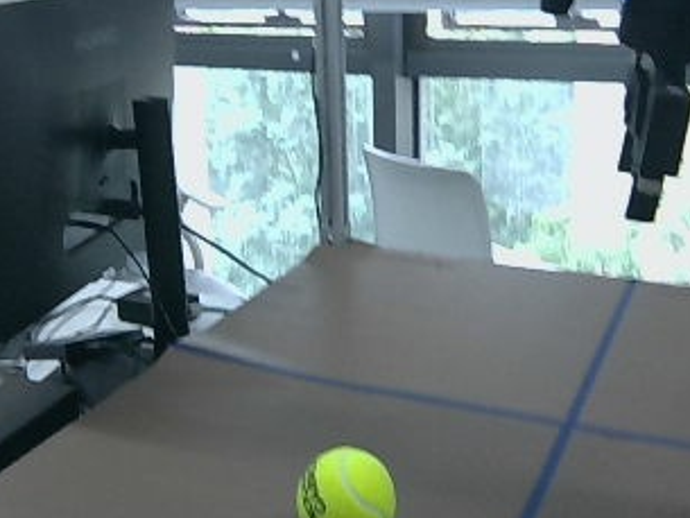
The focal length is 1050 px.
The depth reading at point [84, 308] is 1391 millimetres.
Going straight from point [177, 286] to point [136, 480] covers 374 millimetres.
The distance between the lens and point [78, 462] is 850 millimetres.
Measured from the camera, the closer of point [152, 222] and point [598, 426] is point [598, 426].
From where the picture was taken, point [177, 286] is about 1170 millimetres away.
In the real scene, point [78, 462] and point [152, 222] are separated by 355 millimetres, point to point.
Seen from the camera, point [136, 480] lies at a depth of 825 millimetres.
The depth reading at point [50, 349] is 1195 millimetres.
